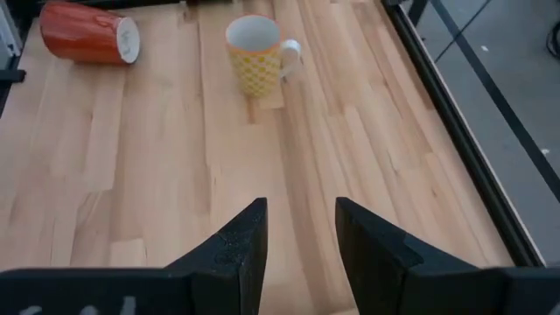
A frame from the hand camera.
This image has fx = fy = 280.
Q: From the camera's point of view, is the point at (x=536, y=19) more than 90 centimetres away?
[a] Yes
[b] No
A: [a] Yes
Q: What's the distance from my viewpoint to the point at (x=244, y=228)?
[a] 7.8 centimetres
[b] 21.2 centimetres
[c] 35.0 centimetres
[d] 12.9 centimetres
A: [a] 7.8 centimetres
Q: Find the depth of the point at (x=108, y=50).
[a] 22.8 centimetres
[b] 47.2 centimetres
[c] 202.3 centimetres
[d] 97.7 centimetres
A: [b] 47.2 centimetres
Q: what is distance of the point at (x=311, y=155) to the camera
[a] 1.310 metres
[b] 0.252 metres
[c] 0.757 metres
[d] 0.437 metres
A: [d] 0.437 metres
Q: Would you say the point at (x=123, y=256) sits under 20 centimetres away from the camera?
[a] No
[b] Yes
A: [a] No
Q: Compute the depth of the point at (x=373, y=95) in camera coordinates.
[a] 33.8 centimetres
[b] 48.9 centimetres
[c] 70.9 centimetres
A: [b] 48.9 centimetres
